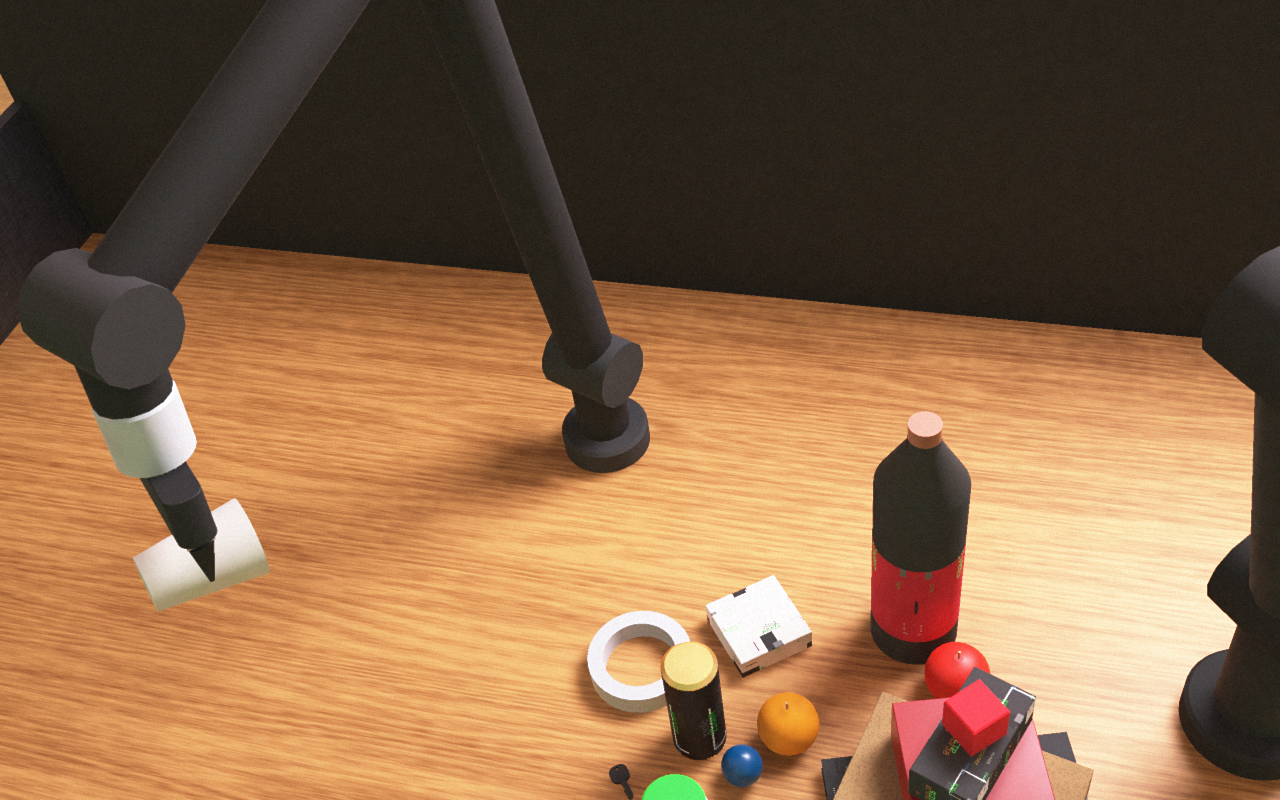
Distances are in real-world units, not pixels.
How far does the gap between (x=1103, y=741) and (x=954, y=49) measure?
72.6 cm

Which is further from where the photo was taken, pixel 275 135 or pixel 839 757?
pixel 839 757

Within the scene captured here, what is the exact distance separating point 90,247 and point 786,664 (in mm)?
1257

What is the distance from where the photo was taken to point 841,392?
1.66 meters

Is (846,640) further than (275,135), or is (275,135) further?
(846,640)

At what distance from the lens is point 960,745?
112.6 cm

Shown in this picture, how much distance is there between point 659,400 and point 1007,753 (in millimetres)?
680

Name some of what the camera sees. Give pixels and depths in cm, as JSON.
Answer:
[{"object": "key", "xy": [621, 778], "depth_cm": 132.7}]

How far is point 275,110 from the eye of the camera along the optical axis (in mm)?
1001

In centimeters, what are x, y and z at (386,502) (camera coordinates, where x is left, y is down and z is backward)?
(29.9, 12.1, -161.4)

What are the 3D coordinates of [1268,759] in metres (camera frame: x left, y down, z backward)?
(-0.568, 0.325, -1.234)

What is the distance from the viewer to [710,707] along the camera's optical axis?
4.168 feet

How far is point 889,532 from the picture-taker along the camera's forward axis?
125.2 cm

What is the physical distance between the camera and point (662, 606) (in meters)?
1.47

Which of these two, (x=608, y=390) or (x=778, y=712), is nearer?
(x=778, y=712)

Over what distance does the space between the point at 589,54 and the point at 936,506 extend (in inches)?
27.59

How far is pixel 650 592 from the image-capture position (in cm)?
148.1

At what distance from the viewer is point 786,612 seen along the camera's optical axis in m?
1.41
